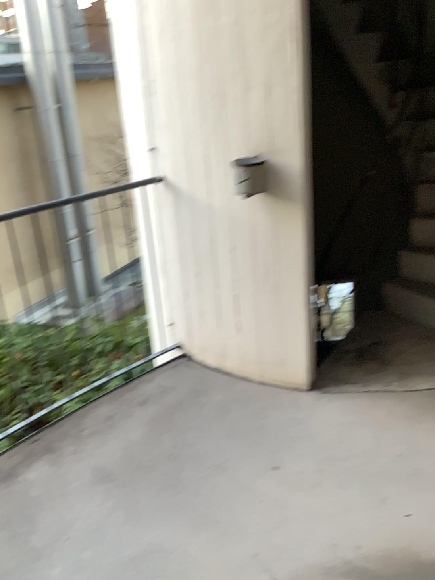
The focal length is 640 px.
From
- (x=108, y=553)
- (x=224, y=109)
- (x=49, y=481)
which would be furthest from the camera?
(x=224, y=109)

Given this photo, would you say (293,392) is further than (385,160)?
No

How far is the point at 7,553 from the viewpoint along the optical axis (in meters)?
2.19

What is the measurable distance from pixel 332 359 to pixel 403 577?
1592 mm

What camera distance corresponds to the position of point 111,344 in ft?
10.9

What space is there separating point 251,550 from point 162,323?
1947mm

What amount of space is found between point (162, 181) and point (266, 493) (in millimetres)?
1777

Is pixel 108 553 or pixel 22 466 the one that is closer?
pixel 108 553

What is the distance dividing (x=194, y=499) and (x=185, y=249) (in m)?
1.43

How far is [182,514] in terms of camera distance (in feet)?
7.63

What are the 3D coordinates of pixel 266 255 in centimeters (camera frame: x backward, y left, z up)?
(-305, -23, 16)

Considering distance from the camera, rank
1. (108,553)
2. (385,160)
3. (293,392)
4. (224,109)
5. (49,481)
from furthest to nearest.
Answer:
(385,160), (293,392), (224,109), (49,481), (108,553)

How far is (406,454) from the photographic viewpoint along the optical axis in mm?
2583

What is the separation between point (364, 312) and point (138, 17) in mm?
2237

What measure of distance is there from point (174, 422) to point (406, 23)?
3.21 metres

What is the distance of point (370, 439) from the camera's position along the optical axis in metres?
2.70

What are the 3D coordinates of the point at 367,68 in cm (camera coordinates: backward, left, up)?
(-435, -102, 151)

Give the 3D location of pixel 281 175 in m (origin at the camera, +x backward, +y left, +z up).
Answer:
(-2.85, -0.28, 0.51)

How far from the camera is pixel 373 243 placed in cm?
404

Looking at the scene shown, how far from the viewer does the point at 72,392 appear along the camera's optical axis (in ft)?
10.3

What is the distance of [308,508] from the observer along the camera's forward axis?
7.57 ft

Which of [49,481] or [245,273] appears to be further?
[245,273]

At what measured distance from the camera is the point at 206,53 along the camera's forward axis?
2.92 meters
